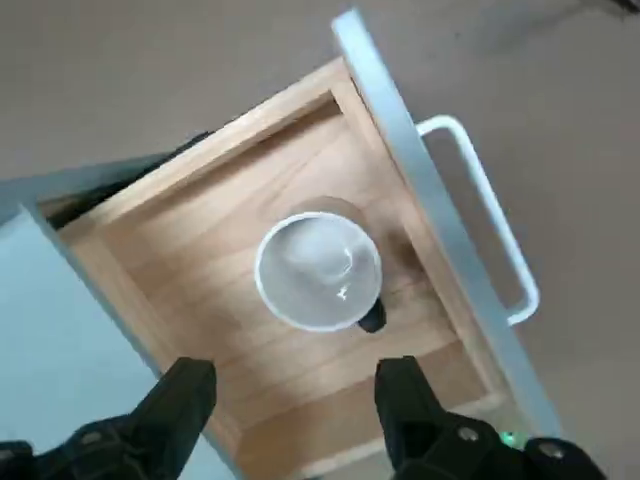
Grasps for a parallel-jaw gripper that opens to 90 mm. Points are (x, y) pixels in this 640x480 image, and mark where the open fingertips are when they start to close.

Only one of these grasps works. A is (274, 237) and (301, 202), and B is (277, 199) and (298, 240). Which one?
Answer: B

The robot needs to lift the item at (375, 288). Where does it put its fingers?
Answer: [[283, 201], [305, 246]]

